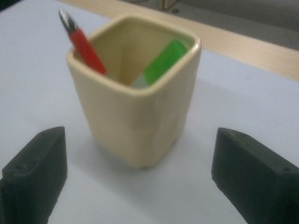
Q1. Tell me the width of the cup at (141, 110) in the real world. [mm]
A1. 103mm

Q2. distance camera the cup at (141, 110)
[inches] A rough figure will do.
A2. 6in

